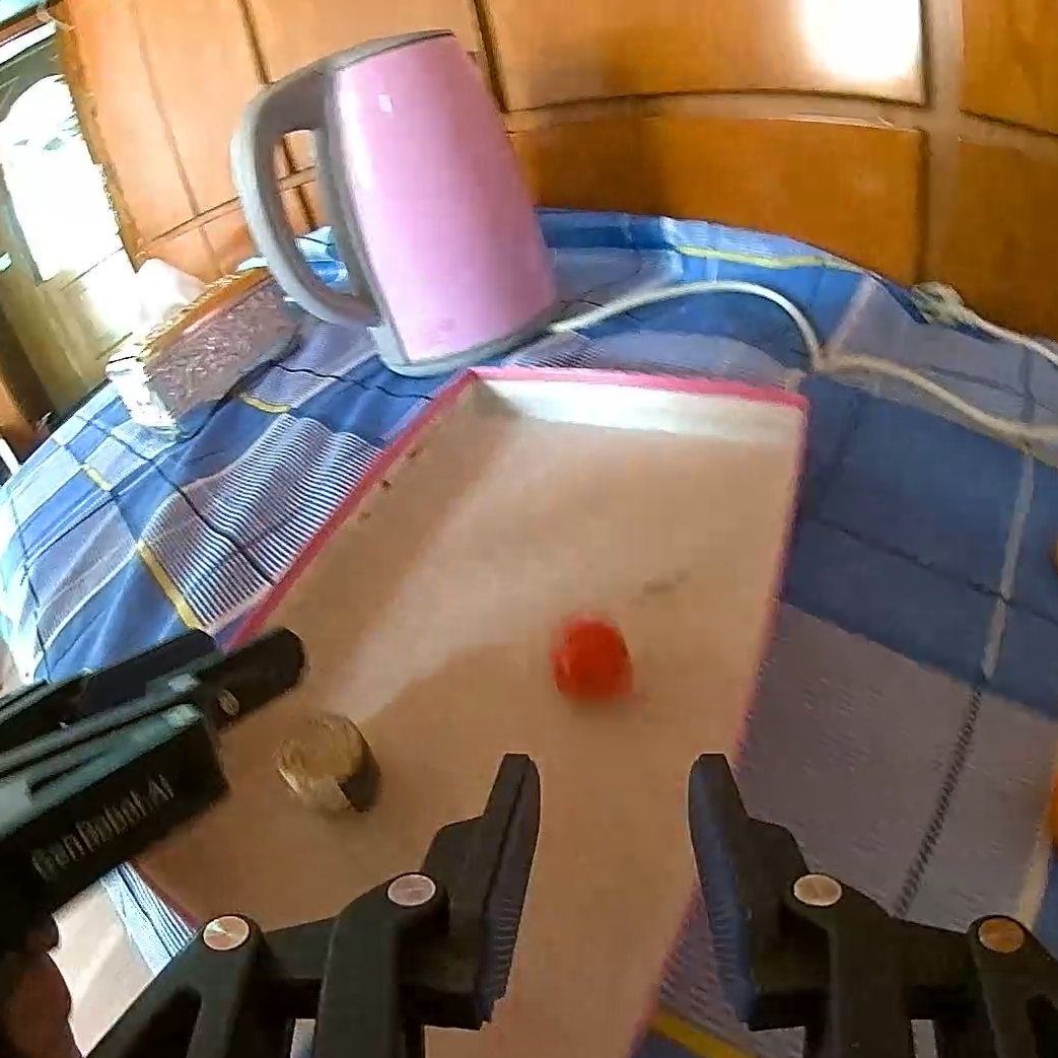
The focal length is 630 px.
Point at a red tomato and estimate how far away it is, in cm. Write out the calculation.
Pixel: (588, 658)
Edges: (591, 619), (591, 700)
Size in the image = 700 − 619 = 81 px
Physical size ≈ 2.7 cm
Depth = focal length × physical size / size in the image = 630 × 2.7 / 81 = 21.0 cm
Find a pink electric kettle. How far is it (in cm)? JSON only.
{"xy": [425, 196], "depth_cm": 30.8}
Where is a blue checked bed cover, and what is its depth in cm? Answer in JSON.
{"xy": [927, 682], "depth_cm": 20.2}
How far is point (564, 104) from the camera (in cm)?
41.1
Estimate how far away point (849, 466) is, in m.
0.28
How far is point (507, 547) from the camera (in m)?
0.27
